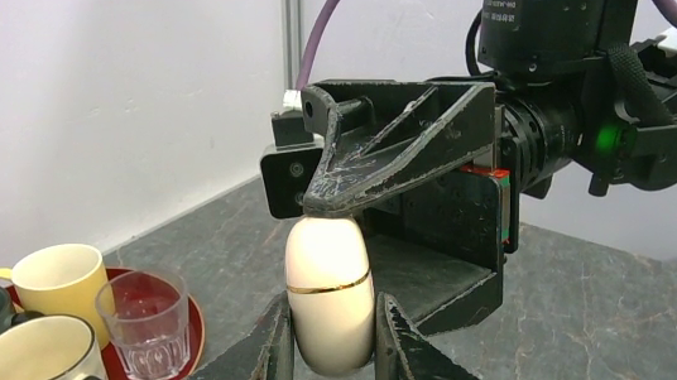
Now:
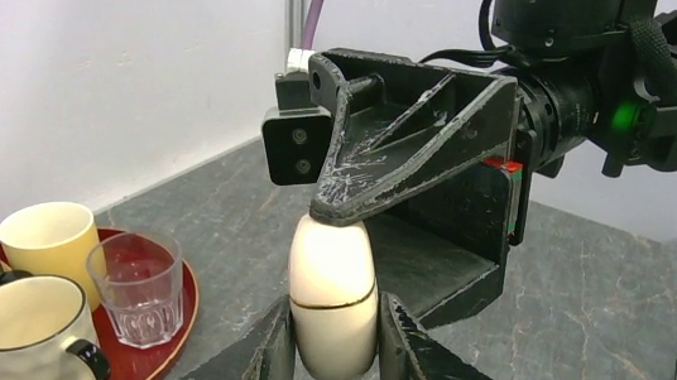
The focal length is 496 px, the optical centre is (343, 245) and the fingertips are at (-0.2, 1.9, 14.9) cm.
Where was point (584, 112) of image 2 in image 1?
[568, 134]
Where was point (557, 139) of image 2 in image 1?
[544, 158]
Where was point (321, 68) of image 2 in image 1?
[312, 96]
